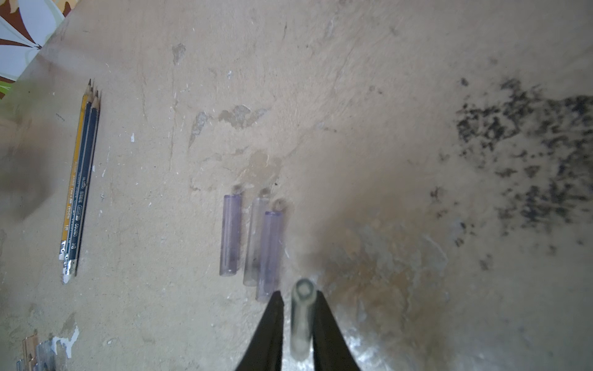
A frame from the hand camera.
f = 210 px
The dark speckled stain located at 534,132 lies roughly 118 mm from the fingertips.
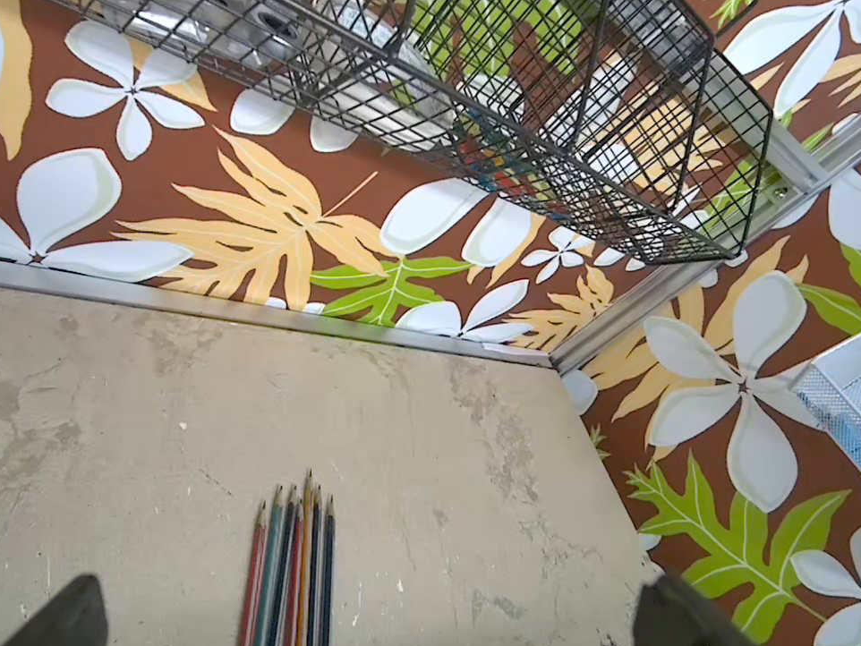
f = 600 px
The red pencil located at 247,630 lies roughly 347 mm from the fingertips.
